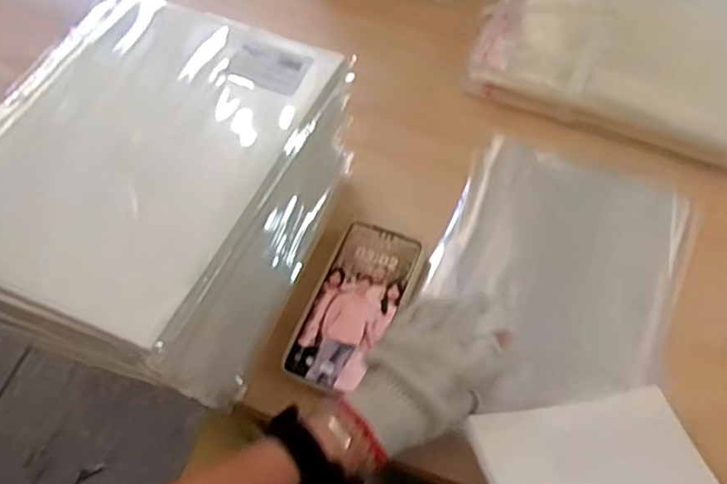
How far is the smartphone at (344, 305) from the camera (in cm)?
59.3
